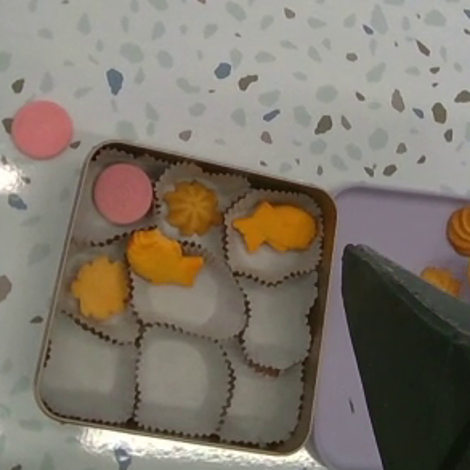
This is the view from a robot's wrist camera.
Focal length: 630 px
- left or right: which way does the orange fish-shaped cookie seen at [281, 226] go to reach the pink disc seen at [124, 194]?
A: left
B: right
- A
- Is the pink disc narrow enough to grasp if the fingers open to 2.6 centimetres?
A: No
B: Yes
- A
